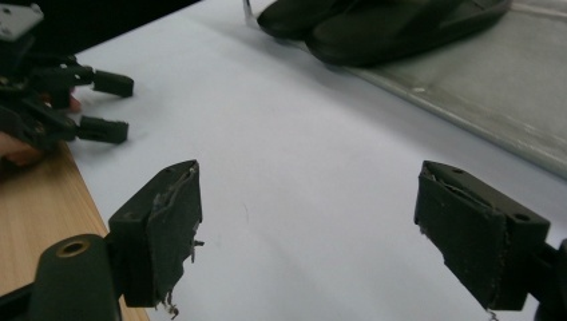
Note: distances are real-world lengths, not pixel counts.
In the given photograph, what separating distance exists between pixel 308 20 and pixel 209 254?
0.278m

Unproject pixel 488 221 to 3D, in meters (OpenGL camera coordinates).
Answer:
(0.048, -0.014, -0.068)

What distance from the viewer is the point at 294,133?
0.881 feet

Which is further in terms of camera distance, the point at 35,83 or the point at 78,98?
the point at 78,98

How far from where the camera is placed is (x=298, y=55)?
0.353 meters

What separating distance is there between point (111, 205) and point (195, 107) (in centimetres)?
12.8

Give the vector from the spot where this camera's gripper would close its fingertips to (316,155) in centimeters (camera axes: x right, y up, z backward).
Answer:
(2.0, 1.0, -13.5)

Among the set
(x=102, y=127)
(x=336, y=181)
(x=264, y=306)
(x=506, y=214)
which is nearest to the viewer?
(x=506, y=214)

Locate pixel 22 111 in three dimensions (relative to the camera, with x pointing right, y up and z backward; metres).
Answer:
(-0.218, 0.040, -0.241)

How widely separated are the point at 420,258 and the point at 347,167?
0.085 meters

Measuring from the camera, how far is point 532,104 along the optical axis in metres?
0.248

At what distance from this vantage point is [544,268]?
0.063 meters

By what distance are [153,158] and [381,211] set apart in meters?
0.207

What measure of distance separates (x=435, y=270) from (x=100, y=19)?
1.263 metres

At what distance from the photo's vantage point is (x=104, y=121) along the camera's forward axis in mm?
271

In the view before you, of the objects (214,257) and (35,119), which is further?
(35,119)

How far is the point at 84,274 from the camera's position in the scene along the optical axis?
0.056 meters

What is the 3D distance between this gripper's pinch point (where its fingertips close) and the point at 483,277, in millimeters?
62

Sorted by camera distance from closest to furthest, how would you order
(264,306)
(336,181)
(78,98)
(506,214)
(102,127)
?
(506,214), (264,306), (336,181), (102,127), (78,98)

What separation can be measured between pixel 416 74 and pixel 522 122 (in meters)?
0.101

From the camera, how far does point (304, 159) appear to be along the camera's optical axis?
247 millimetres

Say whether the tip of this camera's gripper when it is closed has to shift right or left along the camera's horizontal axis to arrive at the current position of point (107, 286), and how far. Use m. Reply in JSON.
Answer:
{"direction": "left", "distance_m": 0.041}

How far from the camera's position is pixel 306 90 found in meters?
0.307

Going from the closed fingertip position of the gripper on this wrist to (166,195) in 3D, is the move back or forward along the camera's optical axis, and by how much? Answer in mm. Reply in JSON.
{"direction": "back", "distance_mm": 36}

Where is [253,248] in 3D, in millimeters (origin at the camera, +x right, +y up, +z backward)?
(-20, -61, -201)

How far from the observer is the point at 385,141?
0.247 meters

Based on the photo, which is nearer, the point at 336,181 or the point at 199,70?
the point at 336,181
